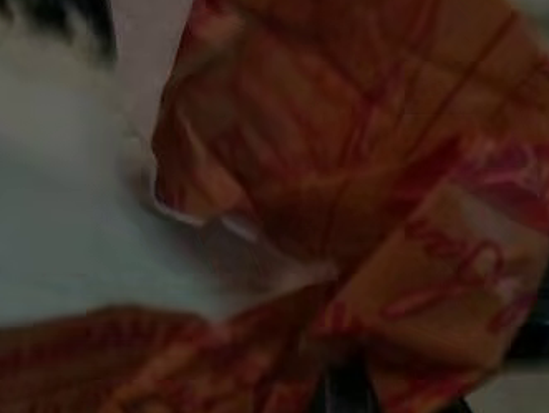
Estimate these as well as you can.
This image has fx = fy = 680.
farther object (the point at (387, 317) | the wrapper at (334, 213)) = the wrapper at (334, 213)
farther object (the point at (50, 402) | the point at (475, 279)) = the point at (50, 402)
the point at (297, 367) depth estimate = 4.1 inches
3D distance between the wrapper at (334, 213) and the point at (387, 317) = 1.0 inches
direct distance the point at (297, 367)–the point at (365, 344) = 0.8 inches
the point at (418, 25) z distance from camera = 3.9 inches
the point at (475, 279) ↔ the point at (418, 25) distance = 1.5 inches
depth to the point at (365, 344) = 3.4 inches
